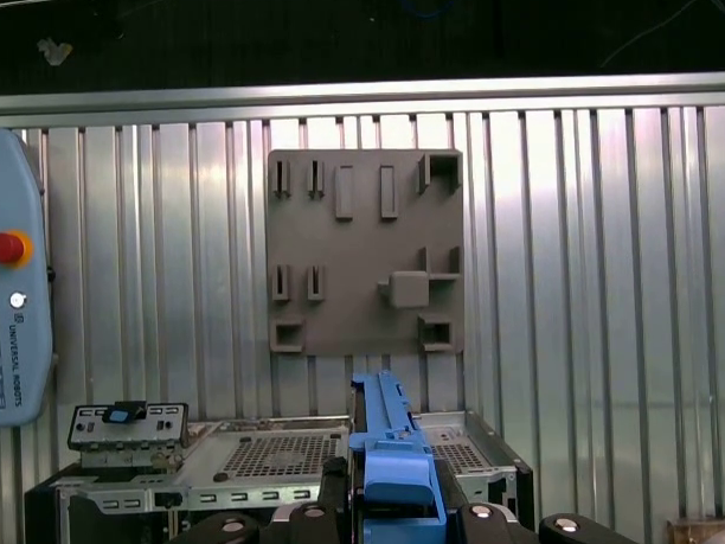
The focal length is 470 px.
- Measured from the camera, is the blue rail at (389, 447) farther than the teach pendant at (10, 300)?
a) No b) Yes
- a
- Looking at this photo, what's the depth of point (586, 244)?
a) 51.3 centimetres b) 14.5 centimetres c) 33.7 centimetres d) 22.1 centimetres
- a
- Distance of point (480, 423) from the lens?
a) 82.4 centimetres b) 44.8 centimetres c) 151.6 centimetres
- b
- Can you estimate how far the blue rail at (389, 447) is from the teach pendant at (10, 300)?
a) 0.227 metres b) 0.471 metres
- b
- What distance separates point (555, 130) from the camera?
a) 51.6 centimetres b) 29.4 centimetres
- a
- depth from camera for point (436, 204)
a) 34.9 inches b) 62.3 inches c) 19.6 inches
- c
